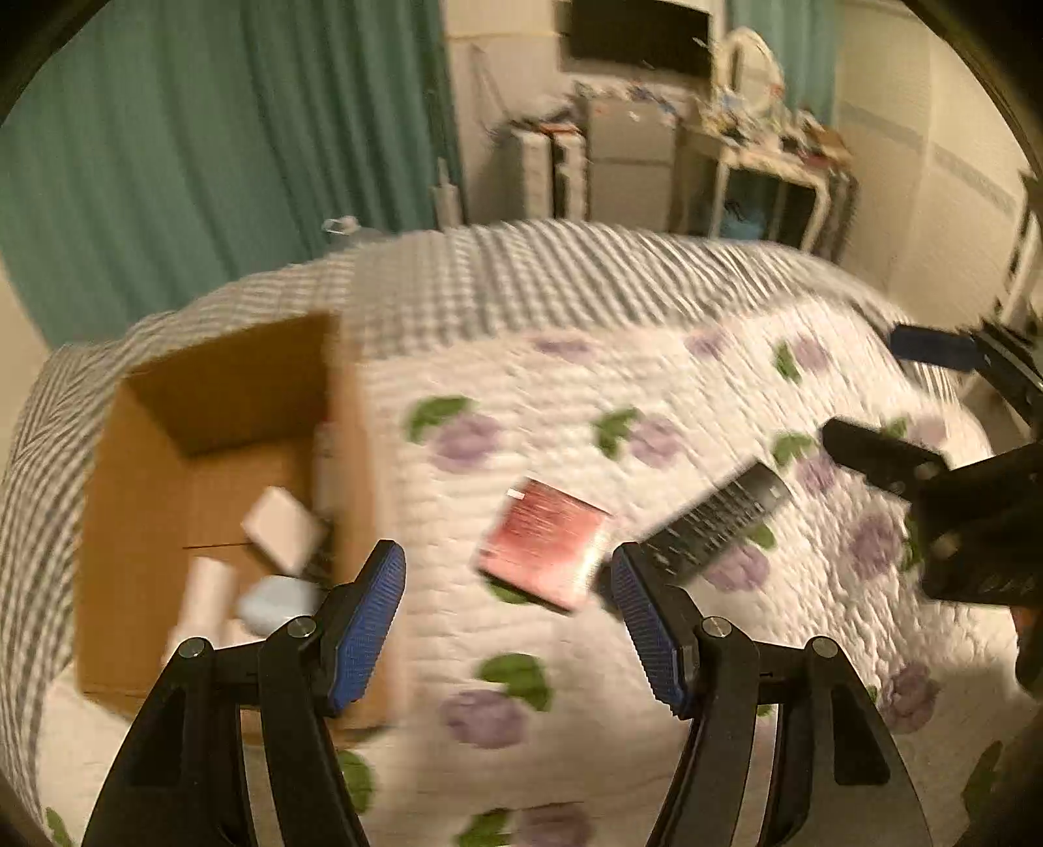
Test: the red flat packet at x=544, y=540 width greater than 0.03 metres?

yes

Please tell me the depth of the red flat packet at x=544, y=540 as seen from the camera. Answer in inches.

8.9 inches

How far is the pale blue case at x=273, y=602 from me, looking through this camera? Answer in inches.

7.1 inches

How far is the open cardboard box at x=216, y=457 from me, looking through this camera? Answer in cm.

26.4 centimetres

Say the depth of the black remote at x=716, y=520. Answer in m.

0.230 metres

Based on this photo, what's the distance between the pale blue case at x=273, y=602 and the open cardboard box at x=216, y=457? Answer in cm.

15.5 centimetres

